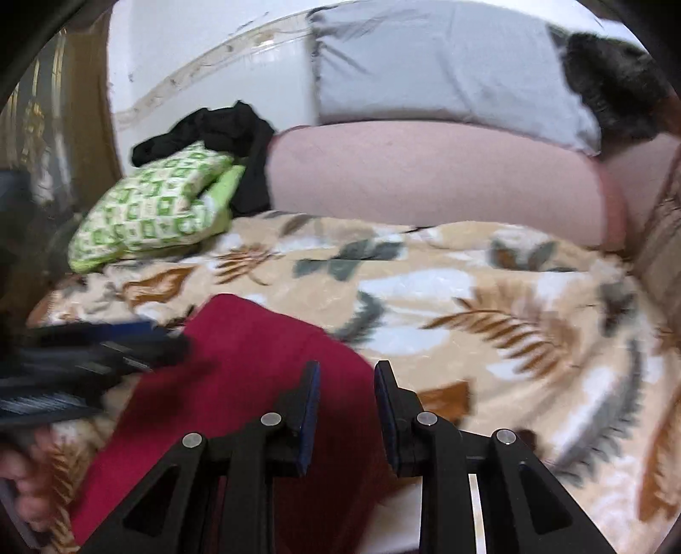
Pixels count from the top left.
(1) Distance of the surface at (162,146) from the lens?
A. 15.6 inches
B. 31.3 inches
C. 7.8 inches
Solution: A
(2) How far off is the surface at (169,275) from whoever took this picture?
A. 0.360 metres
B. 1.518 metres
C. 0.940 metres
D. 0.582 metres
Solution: A
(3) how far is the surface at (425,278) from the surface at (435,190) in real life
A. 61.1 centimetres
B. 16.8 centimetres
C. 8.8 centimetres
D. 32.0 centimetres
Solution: B
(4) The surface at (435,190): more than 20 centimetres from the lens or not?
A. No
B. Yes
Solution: B
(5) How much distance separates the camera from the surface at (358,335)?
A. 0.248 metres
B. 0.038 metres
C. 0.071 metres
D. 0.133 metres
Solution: A
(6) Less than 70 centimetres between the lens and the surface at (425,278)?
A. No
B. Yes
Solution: B
